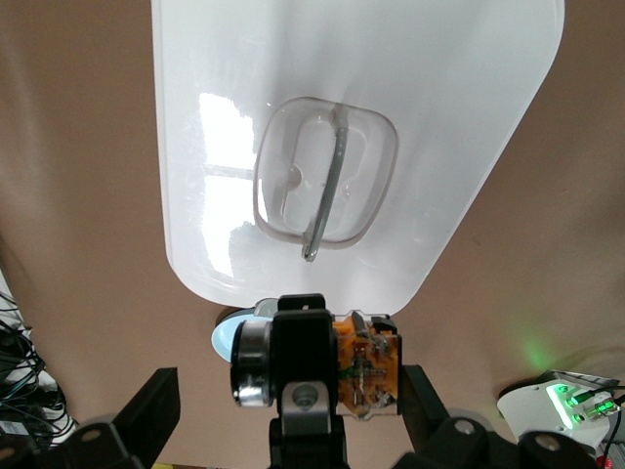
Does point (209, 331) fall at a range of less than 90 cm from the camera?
Yep.
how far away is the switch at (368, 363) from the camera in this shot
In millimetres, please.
144 mm.
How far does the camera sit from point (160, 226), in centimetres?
52 cm.
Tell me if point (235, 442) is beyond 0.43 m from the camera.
Yep.
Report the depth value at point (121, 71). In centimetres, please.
38 cm.
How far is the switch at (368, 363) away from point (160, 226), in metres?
0.44 m.
